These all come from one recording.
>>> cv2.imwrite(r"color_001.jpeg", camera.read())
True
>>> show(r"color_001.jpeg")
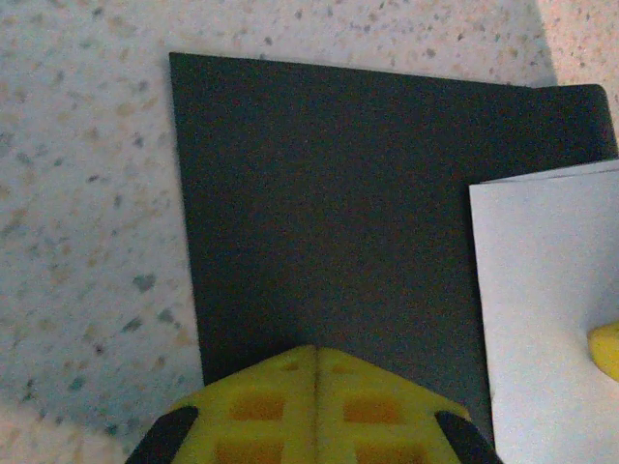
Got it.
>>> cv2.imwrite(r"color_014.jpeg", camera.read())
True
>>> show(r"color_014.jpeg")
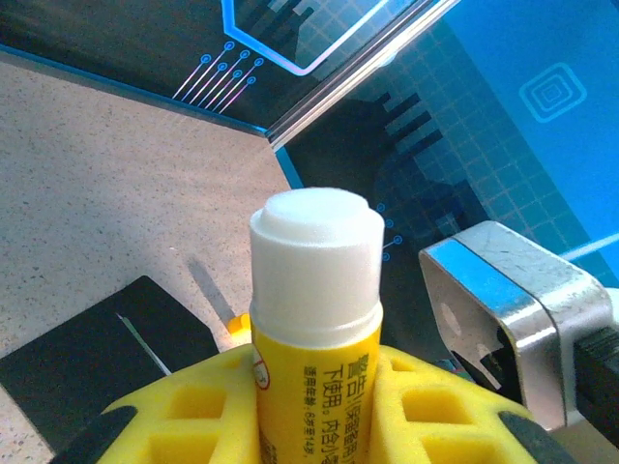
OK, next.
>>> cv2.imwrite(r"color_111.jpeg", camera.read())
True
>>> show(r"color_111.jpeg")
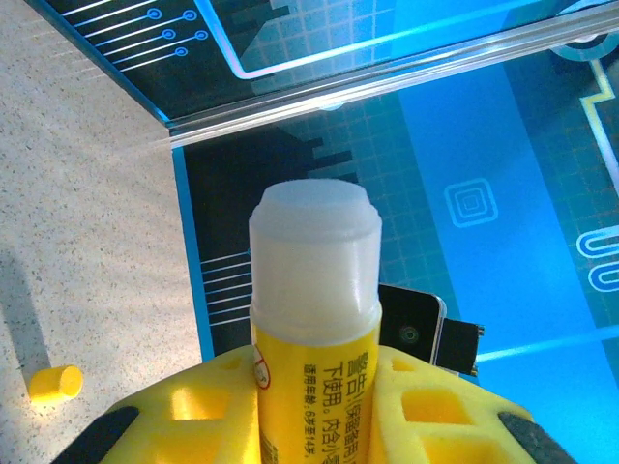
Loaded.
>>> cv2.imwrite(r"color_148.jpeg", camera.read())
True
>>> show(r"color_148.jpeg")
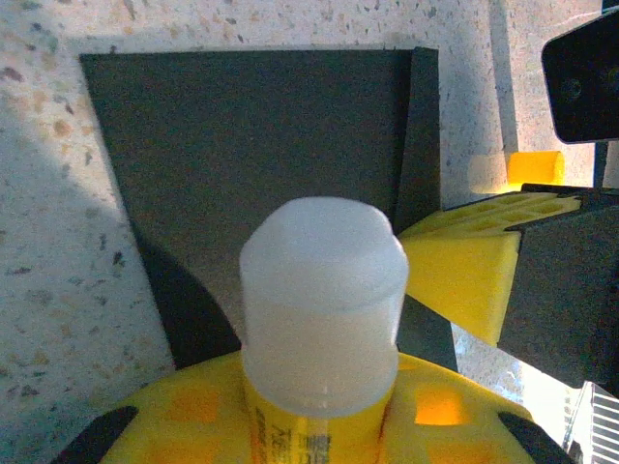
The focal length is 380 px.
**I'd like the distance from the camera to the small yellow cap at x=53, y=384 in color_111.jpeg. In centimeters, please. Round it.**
28

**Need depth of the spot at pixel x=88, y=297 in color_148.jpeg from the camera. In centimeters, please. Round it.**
7

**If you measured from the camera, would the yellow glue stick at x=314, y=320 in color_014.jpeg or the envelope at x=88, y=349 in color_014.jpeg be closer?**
yellow glue stick

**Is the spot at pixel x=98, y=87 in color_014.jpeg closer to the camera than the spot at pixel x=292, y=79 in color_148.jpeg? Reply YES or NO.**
NO.

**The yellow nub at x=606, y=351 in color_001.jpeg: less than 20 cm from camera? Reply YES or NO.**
YES.

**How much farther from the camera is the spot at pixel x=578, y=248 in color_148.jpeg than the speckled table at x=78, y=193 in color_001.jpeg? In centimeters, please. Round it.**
3

